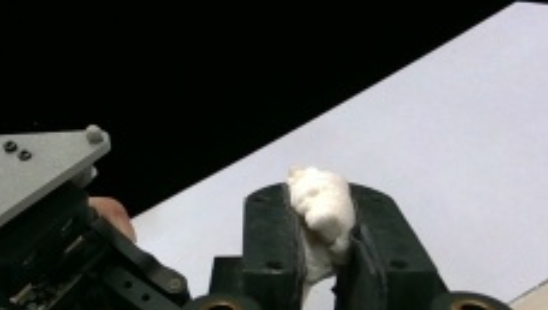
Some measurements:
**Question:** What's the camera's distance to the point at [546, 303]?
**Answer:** It's 23 cm away.

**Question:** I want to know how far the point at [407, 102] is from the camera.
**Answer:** I'd say 49 cm.

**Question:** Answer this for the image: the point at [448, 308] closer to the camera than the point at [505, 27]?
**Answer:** Yep.

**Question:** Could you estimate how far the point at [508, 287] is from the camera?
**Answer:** It's 26 cm away.

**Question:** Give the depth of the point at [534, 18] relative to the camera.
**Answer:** 52 cm from the camera.

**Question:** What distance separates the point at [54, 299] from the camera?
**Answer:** The camera is 21 cm from the point at [54, 299].

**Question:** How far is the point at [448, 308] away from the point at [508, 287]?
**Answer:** I'd say 22 cm.

